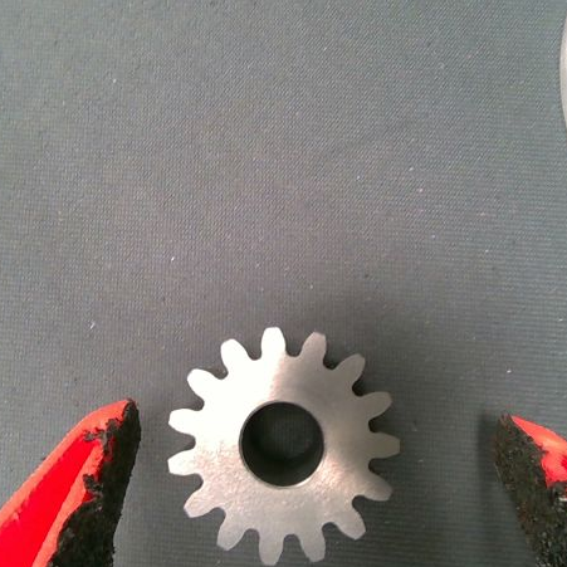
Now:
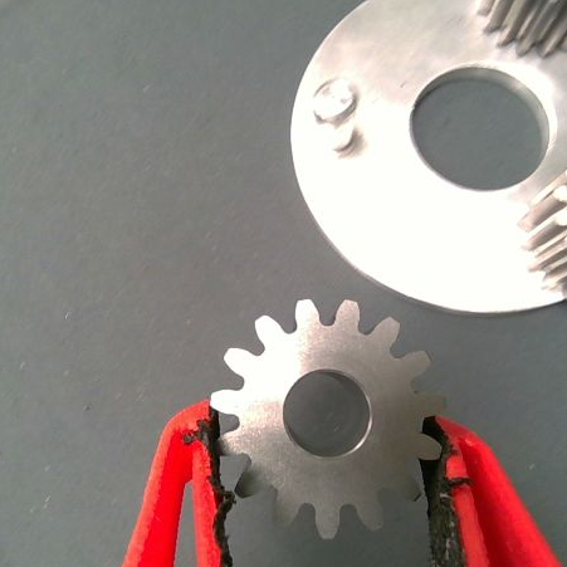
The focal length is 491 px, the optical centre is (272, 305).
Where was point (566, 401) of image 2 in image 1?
out of view
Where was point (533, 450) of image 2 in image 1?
out of view
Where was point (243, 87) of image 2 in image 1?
out of view
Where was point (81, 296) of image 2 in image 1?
[178, 237]
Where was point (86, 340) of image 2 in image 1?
[179, 309]
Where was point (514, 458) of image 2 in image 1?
out of view
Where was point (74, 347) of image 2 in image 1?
[160, 318]
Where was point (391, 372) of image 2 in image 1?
moved
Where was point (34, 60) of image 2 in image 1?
out of view
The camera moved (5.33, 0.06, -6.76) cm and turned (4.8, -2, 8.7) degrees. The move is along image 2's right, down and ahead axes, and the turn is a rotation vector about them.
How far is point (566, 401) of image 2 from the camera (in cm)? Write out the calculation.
Match in image 1: out of view, so can't triangulate
Depth ~ 16.7 cm
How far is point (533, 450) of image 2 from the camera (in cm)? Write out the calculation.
Match in image 1: out of view, so can't triangulate
Depth ~ 16.5 cm
